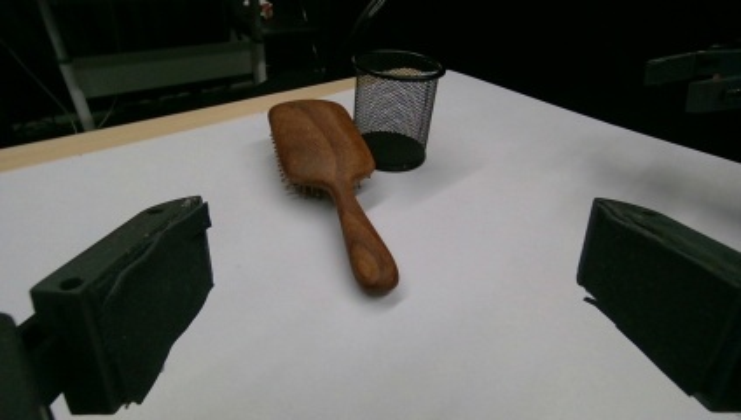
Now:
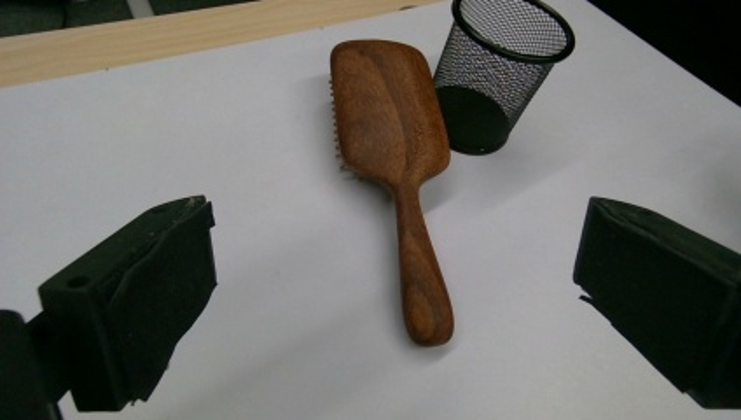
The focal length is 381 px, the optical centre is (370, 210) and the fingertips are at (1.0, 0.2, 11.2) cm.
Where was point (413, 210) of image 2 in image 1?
[348, 197]
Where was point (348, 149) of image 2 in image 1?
[289, 166]
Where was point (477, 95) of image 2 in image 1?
[394, 135]
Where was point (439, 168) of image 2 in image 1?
[366, 170]
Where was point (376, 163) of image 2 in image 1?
[312, 170]
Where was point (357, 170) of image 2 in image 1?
[297, 180]
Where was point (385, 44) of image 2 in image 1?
[309, 101]
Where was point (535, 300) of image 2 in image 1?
[472, 257]
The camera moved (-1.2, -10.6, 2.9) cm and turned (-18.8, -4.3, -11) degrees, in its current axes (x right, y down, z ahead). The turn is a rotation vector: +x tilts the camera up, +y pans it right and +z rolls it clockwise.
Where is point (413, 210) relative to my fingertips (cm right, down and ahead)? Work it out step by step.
In image 1: (348, 197)
Lens distortion: small
Without the rotation = (348, 197) rotated by (18.8, 4.3, 11) degrees = (392, 65)
Parallax in y = 65 - 210 = -145 px
Pixels from centre = 65 - 210 = -145 px
Depth = (focal length · move down - pixels from centre · move ahead) / parallax = (381 · (-10.6) - (-145) · 2.9) / (-145) = (-4038.6 - (-420.5)) / (-145) = -3618.1 / (-145) = 25.0 cm
Right of the camera = (x - centre x) · depth / focal length = (413 - 370) · 25.0 / 381 = 2.8 cm
Down from the camera = (y - centre y) · depth / focal length = (210 - 210) · 25.0 / 381 = 0.0 cm
Offset = (right, down, depth) - fingertips = (2.8, 0.0, 25.0) - (1.0, 0.2, 11.2) = (1.8, -0.2, 13.8) cm
Between the fingers? no
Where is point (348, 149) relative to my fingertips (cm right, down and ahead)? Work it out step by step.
In image 1: (289, 166)
Lens distortion: small
Without the rotation = (289, 166) rotated by (18.8, 4.3, 11) degrees = (335, 17)
Parallax in y = 17 - 149 = -132 px
Pixels from centre = 17 - 210 = -193 px
Depth = (focal length · move down - pixels from centre · move ahead) / parallax = (381 · (-10.6) - (-193) · 2.9) / (-132) = (-4038.6 - (-559.7)) / (-132) = -3478.9 / (-132) = 26.4 cm
Right of the camera = (x - centre x) · depth / focal length = (348 - 370) · 26.4 / 381 = -1.5 cm
Down from the camera = (y - centre y) · depth / focal length = (149 - 210) · 26.4 / 381 = -4.2 cm
Offset = (right, down, depth) - fingertips = (-1.5, -4.2, 26.4) - (1.0, 0.2, 11.2) = (-2.5, -4.4, 15.2) cm
Between the fingers? no
